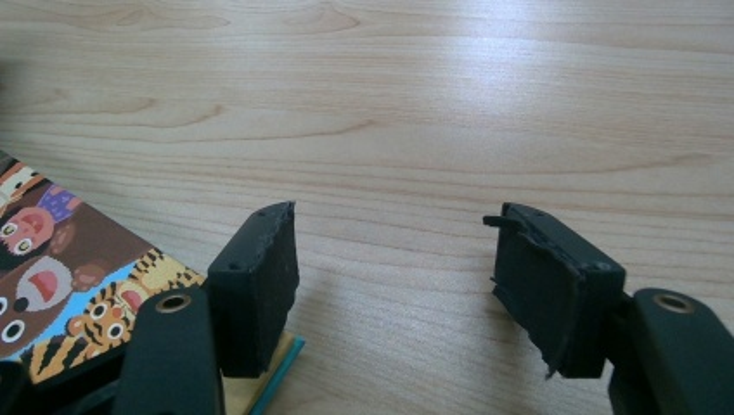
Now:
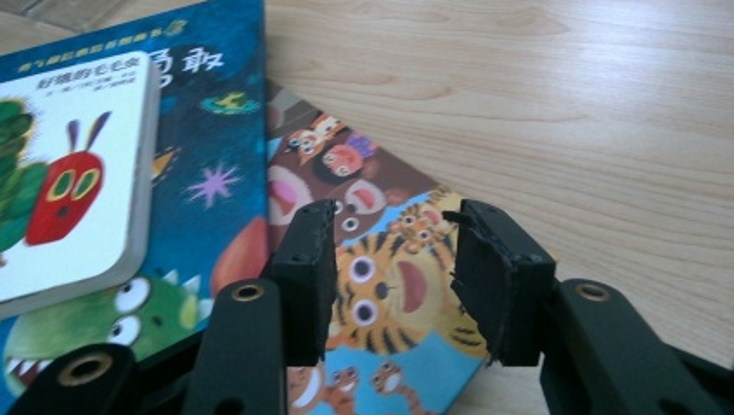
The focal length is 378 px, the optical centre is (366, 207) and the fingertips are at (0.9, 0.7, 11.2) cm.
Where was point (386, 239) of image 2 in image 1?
[61, 346]
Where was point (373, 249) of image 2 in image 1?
[36, 369]
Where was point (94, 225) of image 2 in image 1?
out of view
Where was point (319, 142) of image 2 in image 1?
[1, 207]
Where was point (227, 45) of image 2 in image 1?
out of view
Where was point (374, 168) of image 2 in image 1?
[68, 236]
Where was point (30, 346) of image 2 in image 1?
out of view
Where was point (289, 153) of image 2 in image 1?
out of view
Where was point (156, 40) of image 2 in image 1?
out of view
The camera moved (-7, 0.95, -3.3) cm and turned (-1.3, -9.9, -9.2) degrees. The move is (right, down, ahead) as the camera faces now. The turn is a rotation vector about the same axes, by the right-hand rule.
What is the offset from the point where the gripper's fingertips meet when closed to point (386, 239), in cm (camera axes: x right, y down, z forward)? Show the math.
Match in image 1: (61, 346)
Lens distortion: small
With the camera's turn undone = (61, 346) rotated by (1.3, 9.9, 9.2) degrees = (143, 282)
Disparity in x = 143 − 386 = -243 px
Pixels from centre = 143 − 366 = -223 px
Depth = (focal length × move right − pixels from centre × move ahead) / disparity = (378 × (-7) − (-223) × (-3.3)) / (-243) = (-2646 − 735.9) / (-243) = -3381.9 / (-243) = 13.9 cm
Right of the camera = (x − centre x) × depth / focal length = (386 − 366) × 13.9 / 378 = 0.7 cm
Down from the camera = (y − centre y) × depth / focal length = (239 − 207) × 13.9 / 378 = 1.2 cm
Offset = (right, down, depth) − fingertips = (0.7, 1.2, 13.9) − (0.9, 0.7, 11.2) = (-0.2, 0.5, 2.7) cm
Between the fingers? no
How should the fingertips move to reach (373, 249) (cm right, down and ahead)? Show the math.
Match in image 1: (36, 369)
Lens distortion: small
With the camera's turn undone = (36, 369) rotated by (1.3, 9.9, 9.2) degrees = (121, 297)
Disparity in x = 121 − 373 = -252 px
Pixels from centre = 121 − 366 = -245 px
Depth = (focal length × move right − pixels from centre × move ahead) / disparity = (378 × (-7) − (-245) × (-3.3)) / (-252) = (-2646 − 808.5) / (-252) = -3454.5 / (-252) = 13.7 cm
Right of the camera = (x − centre x) × depth / focal length = (373 − 366) × 13.7 / 378 = 0.3 cm
Down from the camera = (y − centre y) × depth / focal length = (249 − 207) × 13.7 / 378 = 1.5 cm
Offset = (right, down, depth) − fingertips = (0.3, 1.5, 13.7) − (0.9, 0.7, 11.2) = (-0.6, 0.8, 2.5) cm
Between the fingers? no
